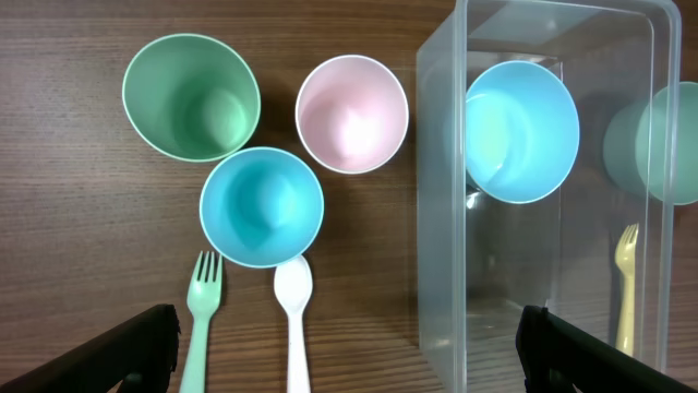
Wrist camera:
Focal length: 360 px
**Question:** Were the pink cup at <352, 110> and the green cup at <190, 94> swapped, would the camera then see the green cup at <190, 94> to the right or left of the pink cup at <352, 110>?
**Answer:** Right.

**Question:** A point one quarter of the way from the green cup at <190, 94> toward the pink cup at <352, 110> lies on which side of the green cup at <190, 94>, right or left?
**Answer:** Right.

